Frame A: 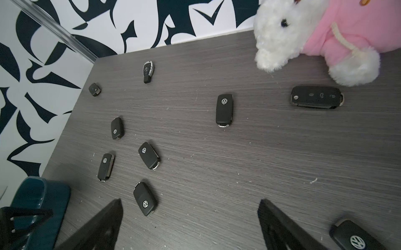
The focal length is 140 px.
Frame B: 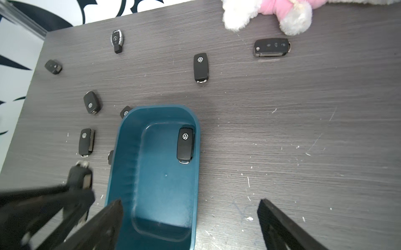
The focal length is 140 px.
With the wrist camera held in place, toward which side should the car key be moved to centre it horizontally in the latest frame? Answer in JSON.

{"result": "left"}

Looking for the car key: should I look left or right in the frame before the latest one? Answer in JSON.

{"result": "right"}

